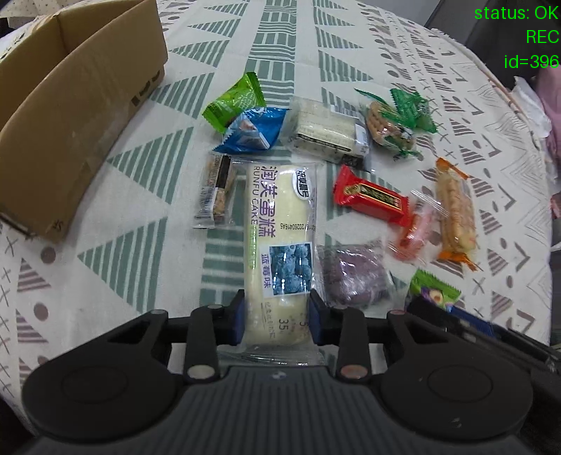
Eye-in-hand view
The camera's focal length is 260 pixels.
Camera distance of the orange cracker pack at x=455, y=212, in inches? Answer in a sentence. Relative to the camera, the orange cracker pack at x=455, y=212 sits at a depth of 7.4 inches.
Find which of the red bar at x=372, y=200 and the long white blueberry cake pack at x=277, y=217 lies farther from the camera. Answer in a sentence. Between the red bar at x=372, y=200 and the long white blueberry cake pack at x=277, y=217, the object deeper in the scene is the red bar.
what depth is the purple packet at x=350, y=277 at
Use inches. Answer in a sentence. The distance from the camera to the purple packet at x=350, y=277 is 6.4 inches.
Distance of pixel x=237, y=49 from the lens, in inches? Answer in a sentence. The distance from the camera to pixel x=237, y=49 is 9.8 inches.
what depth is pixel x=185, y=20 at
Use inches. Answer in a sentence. From the lens, pixel x=185, y=20 is about 10.5 inches away.
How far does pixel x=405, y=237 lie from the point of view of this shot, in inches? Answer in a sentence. In camera coordinates, pixel x=405, y=237 has a depth of 7.1 inches.
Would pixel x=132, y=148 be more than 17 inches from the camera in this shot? no
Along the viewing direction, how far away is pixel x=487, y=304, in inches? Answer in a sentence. Pixel x=487, y=304 has a depth from the camera of 7.5 inches.
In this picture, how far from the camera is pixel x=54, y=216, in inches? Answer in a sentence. From the lens, pixel x=54, y=216 is about 4.9 inches away.
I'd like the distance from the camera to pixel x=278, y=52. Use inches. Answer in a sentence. The distance between the lens and pixel x=278, y=52 is 10.0 inches.
